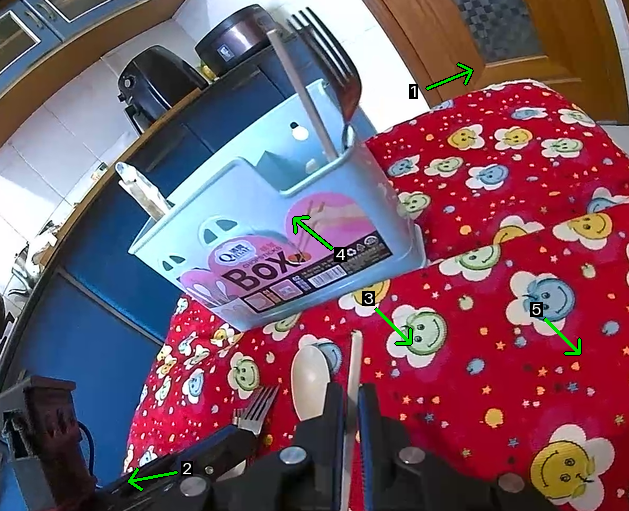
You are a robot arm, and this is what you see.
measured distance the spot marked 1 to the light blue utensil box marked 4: 1.266m
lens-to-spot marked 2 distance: 0.157m
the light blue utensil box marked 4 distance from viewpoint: 0.197m
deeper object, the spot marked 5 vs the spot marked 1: the spot marked 1
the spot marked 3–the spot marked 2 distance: 0.214m
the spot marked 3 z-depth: 0.177m
